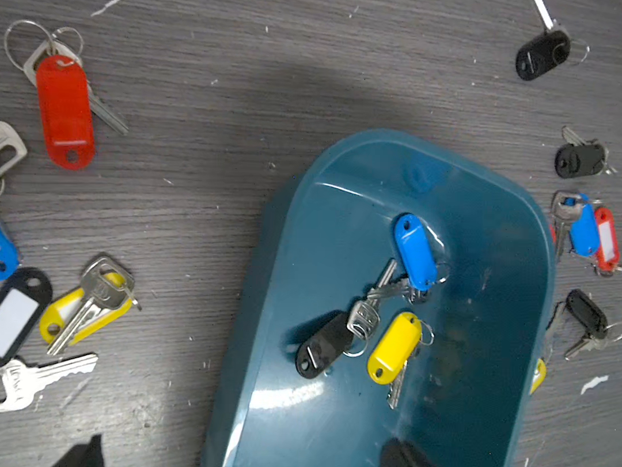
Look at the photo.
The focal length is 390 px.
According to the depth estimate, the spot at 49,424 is 17 cm from the camera.
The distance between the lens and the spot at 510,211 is 23 cm.
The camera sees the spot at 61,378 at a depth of 17 cm.
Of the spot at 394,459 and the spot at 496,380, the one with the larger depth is the spot at 496,380.
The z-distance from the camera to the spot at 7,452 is 16 cm.
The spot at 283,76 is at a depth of 23 cm.
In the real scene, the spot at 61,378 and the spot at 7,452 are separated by 4 cm, point to point.
